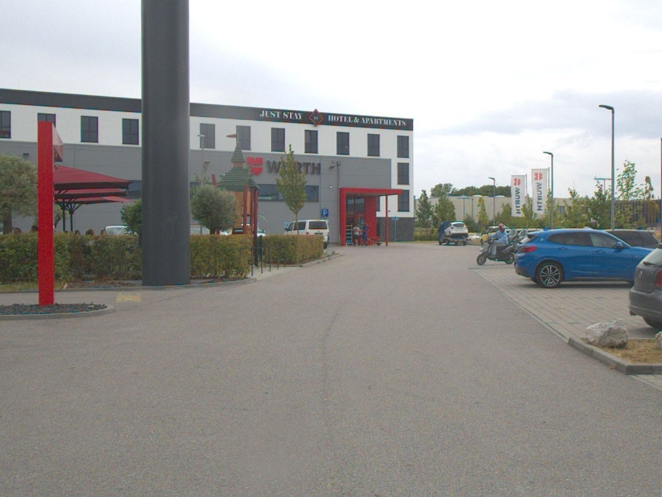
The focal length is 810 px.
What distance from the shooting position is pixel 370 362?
31.8 feet

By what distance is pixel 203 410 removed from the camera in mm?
7092

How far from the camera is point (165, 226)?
20863 mm

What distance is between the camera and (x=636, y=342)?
1086 centimetres

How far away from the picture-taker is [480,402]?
7310mm

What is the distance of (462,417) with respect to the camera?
6.74m

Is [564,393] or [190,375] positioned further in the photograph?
[190,375]

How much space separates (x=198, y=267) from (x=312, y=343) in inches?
477

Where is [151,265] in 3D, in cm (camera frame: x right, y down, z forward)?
(-455, 41, 2088)

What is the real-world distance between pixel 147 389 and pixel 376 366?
2.62 meters

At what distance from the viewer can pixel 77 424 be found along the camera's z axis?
665 cm

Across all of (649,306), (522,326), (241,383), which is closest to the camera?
(241,383)

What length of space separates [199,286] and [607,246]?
11.3 metres

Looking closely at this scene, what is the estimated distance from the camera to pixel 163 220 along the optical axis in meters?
20.9

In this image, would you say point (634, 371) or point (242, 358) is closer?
point (634, 371)

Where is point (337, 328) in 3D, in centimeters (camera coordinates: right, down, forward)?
(10, 121, 1298)

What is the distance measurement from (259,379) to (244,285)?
41.2ft

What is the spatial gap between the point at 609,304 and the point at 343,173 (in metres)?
47.7

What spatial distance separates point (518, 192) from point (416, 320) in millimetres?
67155

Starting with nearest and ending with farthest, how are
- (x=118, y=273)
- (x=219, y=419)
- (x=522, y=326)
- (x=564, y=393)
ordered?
1. (x=219, y=419)
2. (x=564, y=393)
3. (x=522, y=326)
4. (x=118, y=273)

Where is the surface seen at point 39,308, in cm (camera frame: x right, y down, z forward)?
(-526, 103, 1502)

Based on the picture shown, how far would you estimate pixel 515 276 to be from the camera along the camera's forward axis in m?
25.9

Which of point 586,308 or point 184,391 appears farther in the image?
point 586,308
